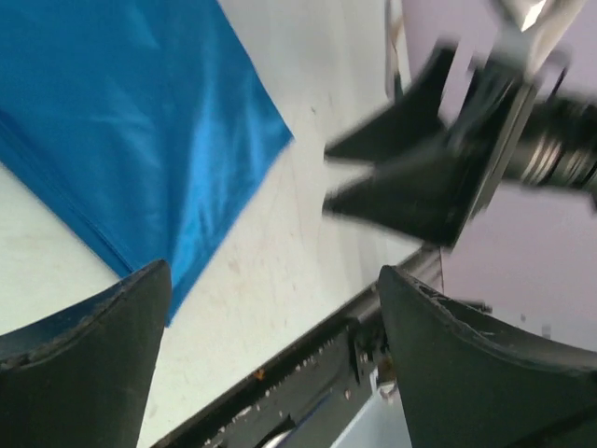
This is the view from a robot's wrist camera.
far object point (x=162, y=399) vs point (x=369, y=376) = point (x=369, y=376)
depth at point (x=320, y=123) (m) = 0.496
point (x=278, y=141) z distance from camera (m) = 0.417
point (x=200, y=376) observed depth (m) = 0.329
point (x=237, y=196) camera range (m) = 0.367
